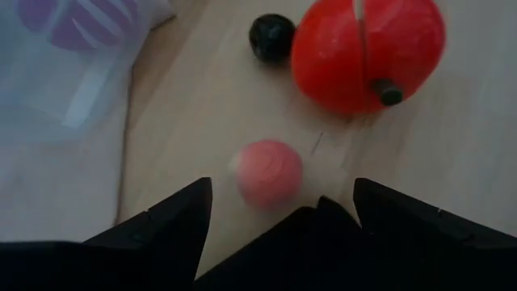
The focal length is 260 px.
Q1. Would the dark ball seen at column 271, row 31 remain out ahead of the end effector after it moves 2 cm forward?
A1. yes

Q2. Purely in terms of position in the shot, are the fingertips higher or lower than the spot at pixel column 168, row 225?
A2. higher

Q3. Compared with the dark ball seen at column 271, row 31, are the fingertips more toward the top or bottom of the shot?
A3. bottom

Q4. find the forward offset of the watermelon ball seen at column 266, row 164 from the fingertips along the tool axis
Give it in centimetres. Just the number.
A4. 0.7

